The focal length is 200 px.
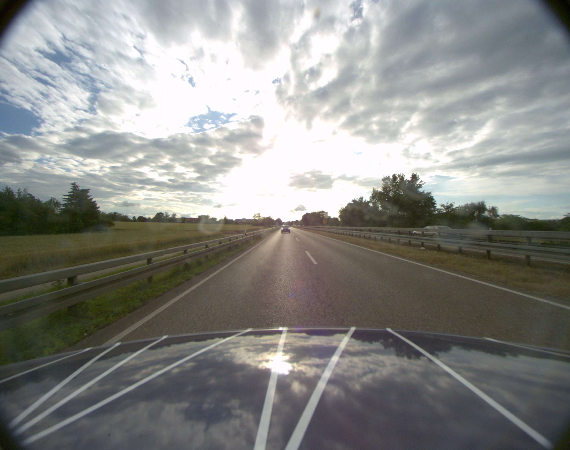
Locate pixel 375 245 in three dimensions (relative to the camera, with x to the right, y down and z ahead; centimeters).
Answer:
(666, 133, 1488)

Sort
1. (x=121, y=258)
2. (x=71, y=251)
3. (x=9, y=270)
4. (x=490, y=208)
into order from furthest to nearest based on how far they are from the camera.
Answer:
(x=490, y=208), (x=121, y=258), (x=71, y=251), (x=9, y=270)

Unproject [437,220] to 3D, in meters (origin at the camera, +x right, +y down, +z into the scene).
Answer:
(20.99, -0.99, 27.84)

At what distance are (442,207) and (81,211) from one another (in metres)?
59.3

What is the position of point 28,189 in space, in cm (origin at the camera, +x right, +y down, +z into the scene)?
(-3580, -519, 2779)

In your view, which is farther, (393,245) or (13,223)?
(13,223)

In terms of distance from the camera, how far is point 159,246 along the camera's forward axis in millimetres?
20931

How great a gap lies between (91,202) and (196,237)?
26478 mm

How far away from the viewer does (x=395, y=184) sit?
38.0m

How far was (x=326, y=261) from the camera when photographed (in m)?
8.91

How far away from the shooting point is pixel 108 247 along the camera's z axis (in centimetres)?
1537

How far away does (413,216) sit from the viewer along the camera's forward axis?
31610 millimetres

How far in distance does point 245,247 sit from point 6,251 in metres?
14.4

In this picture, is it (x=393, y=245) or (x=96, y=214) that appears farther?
(x=96, y=214)

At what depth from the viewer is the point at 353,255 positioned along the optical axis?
399 inches

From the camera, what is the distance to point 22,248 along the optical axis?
14.5 metres

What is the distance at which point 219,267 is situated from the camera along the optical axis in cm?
835

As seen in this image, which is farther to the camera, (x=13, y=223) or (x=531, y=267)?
(x=13, y=223)

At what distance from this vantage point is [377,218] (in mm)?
44788

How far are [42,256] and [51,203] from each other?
32.2 m

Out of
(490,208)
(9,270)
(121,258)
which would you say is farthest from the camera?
(490,208)

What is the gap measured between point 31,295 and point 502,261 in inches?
539

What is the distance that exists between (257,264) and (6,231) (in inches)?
1509
